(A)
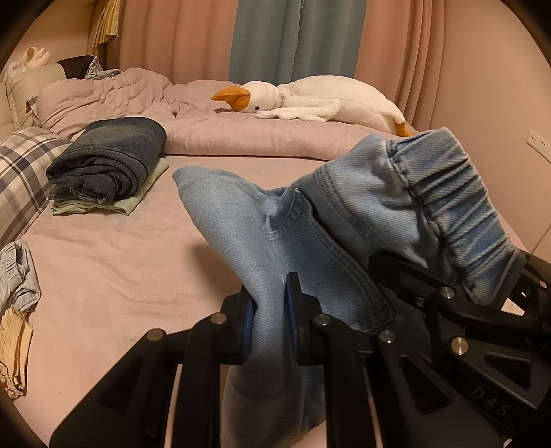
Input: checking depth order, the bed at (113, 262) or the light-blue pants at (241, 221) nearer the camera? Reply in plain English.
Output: The light-blue pants is the nearer one.
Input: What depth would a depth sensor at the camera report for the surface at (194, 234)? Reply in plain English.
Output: I'd say 10.4in.
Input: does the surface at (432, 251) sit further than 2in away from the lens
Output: yep
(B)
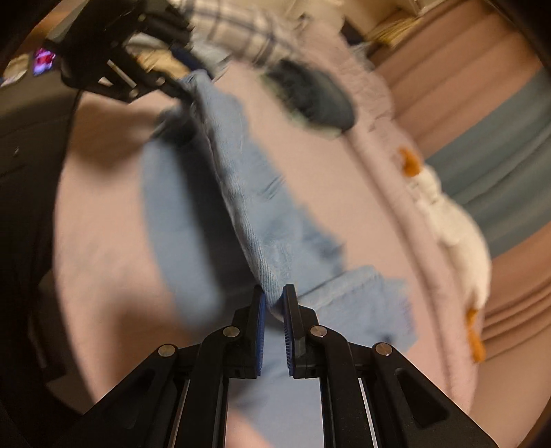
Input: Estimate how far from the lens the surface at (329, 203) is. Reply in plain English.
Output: Roughly 12.4in.
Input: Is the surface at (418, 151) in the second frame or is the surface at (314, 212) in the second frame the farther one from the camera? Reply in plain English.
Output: The surface at (418, 151) in the second frame is farther.
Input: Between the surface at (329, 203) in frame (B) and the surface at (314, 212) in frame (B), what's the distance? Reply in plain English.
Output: Somewhere around 2.0in.
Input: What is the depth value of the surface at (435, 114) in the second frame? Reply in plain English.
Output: I'd say 29.3in.
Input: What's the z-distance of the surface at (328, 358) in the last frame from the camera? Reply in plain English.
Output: I'd say 2.5in.
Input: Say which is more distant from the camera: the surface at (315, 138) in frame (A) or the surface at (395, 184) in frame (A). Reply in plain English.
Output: It's the surface at (315, 138) in frame (A).
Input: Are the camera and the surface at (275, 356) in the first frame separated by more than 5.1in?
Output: nope
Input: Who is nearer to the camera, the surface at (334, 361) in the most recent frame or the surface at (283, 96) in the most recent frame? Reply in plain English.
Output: The surface at (334, 361) in the most recent frame, it seems.
